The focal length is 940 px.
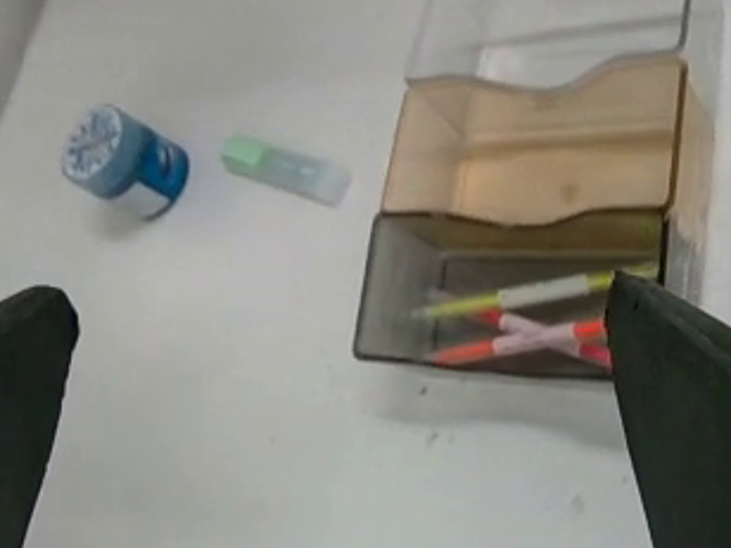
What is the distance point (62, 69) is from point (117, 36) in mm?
71

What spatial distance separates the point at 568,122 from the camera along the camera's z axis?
1.707 feet

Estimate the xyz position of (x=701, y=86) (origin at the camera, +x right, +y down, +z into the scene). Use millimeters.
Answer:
(181, -101, 496)

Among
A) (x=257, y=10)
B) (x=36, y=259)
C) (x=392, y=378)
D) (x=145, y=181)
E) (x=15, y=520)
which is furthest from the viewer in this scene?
(x=36, y=259)

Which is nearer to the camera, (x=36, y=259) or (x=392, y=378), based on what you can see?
(x=392, y=378)

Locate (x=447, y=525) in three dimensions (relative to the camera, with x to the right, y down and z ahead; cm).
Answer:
(4.2, 12.9, 50.0)

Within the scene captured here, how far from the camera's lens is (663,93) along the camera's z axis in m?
0.47

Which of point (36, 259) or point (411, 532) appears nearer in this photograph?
point (411, 532)

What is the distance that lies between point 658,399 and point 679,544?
18 millimetres

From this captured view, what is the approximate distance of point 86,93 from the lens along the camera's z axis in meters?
0.83

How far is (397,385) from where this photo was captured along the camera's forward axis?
0.55 meters

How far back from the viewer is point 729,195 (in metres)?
0.47

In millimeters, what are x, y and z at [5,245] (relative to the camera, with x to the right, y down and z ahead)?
(-313, -25, 816)

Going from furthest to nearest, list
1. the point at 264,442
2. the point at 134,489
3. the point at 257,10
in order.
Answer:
the point at 257,10
the point at 134,489
the point at 264,442

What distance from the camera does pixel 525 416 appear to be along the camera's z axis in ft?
1.63

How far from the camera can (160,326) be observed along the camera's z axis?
2.201 ft

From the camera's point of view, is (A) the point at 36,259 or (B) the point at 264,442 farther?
(A) the point at 36,259

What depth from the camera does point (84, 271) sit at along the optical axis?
740mm

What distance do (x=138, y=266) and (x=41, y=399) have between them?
58.0cm

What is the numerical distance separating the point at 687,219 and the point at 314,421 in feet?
0.82

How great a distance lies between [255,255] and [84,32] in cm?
36.6

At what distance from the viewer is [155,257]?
2.290 ft

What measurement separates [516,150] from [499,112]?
0.107ft
